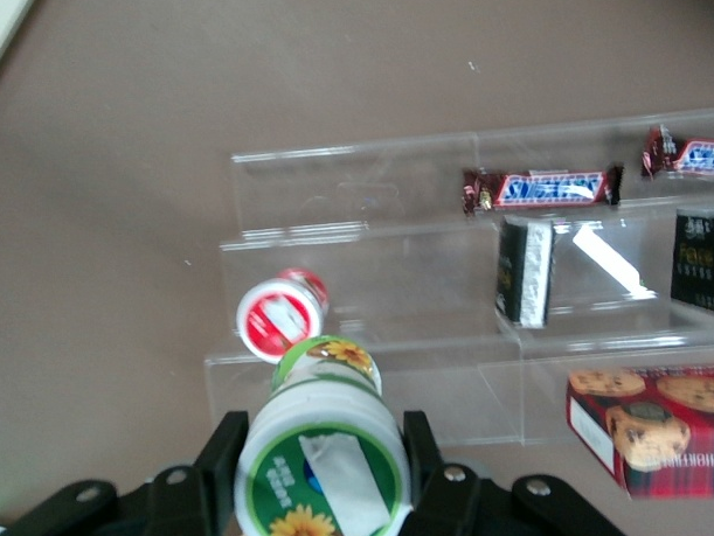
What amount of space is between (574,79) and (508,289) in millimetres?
243

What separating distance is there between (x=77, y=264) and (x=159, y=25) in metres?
0.26

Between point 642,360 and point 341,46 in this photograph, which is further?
point 341,46

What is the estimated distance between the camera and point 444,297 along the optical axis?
462 mm

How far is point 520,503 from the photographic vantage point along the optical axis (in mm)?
96

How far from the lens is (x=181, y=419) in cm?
49.7

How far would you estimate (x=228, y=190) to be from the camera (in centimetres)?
46.1

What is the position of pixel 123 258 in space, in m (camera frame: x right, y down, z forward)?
(-0.248, -0.010, 0.474)

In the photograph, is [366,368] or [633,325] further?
[633,325]

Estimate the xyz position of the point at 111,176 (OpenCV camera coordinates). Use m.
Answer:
(-0.254, -0.094, 0.463)

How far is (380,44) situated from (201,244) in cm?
26.9

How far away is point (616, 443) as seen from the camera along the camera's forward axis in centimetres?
25.0

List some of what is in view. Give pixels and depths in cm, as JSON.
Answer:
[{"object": "green gum", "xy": [321, 466], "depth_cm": 12.8}]

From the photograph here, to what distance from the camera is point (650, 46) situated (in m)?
0.43

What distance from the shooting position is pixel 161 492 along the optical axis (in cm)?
9.8

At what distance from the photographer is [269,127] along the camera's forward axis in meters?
0.45

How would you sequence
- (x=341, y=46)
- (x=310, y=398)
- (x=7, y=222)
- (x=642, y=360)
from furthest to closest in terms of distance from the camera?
(x=7, y=222) > (x=341, y=46) > (x=642, y=360) > (x=310, y=398)

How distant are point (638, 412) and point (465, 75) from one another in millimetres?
330
